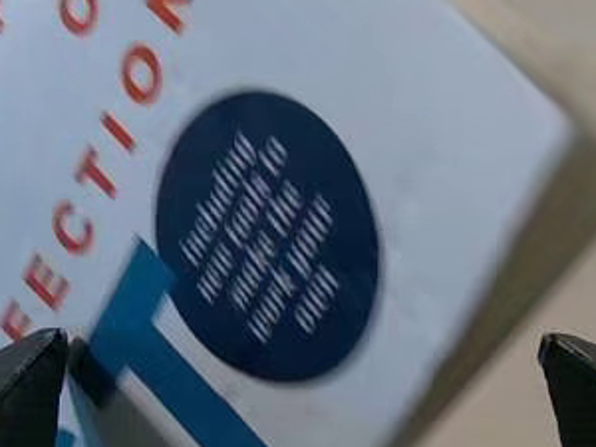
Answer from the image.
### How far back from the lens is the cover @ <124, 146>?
The depth is 10.0cm.

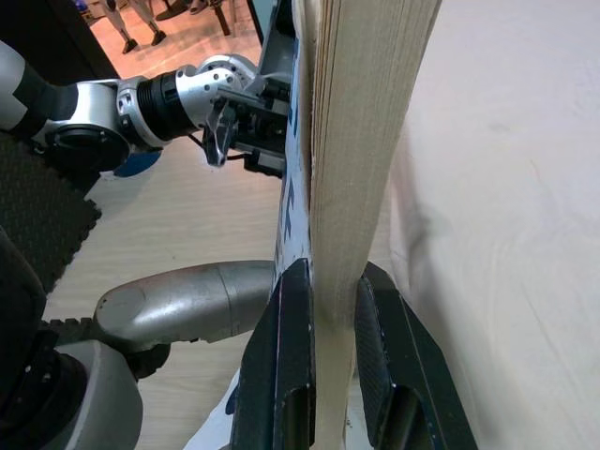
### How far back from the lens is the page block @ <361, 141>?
The depth is 7.6cm.

